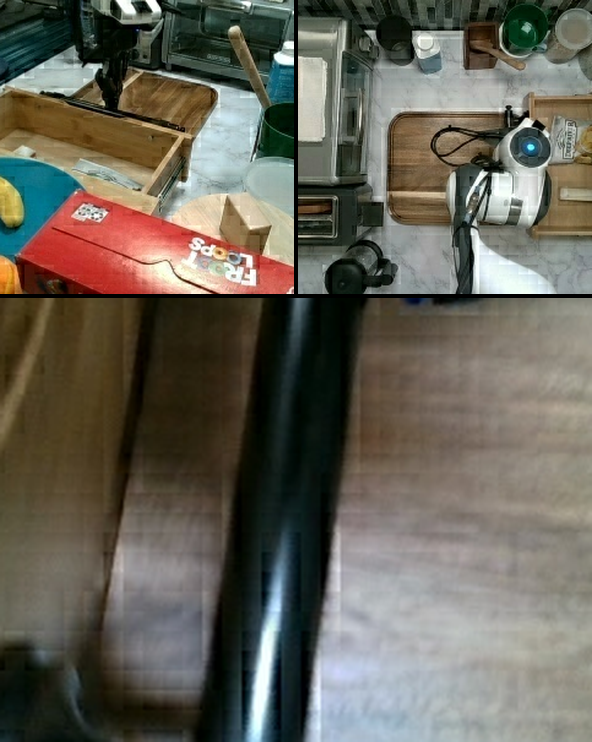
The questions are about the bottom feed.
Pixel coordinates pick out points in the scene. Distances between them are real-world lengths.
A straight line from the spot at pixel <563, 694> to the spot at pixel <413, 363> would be 0.102 meters long.
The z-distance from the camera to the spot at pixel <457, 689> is 0.214 meters.
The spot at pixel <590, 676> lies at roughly 0.215 meters from the camera.
